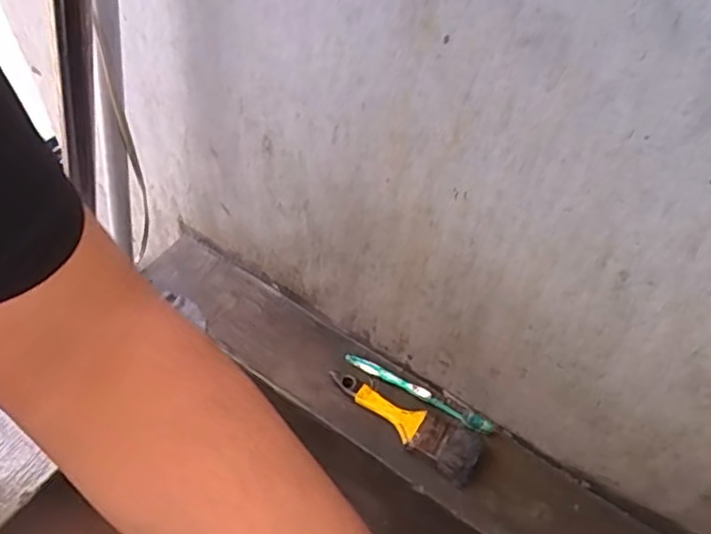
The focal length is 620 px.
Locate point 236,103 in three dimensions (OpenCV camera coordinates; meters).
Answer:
(-0.112, -0.153, 0.584)

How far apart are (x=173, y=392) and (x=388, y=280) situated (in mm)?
380

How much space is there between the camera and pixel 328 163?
1.854 ft

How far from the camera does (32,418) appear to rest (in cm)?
27.9

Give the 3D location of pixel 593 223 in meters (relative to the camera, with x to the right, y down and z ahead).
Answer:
(0.170, -0.031, 0.443)

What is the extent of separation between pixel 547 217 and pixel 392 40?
0.563 feet

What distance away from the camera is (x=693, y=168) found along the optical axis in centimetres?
37.2

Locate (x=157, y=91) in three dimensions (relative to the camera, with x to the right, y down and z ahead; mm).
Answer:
(-205, -182, 644)

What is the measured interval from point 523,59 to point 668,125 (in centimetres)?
9.4

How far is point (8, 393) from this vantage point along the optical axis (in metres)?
0.274

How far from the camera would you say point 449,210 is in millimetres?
513

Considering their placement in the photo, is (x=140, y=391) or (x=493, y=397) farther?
(x=493, y=397)

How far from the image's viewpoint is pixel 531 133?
42.0 centimetres

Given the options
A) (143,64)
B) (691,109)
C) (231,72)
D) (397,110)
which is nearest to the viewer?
(691,109)

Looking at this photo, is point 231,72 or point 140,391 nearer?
point 140,391

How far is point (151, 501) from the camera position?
27.4 cm

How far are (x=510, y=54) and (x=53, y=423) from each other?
0.330m

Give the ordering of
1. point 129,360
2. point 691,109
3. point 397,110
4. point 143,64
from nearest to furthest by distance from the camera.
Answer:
point 129,360 → point 691,109 → point 397,110 → point 143,64

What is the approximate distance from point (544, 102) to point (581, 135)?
0.032m

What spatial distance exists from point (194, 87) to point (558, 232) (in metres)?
0.368

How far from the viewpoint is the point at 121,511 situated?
282 millimetres

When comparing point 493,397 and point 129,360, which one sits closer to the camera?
point 129,360

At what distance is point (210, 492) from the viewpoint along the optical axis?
0.274 metres
